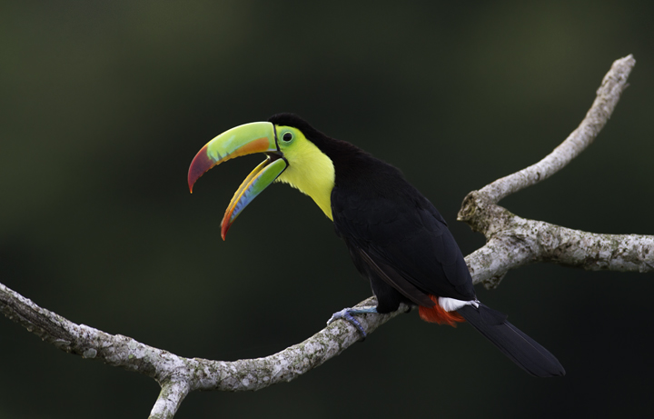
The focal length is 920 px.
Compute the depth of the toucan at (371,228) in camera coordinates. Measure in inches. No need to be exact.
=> Roughly 40 inches from the viewpoint.
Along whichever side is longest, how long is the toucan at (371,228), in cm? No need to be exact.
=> 46 centimetres or so.
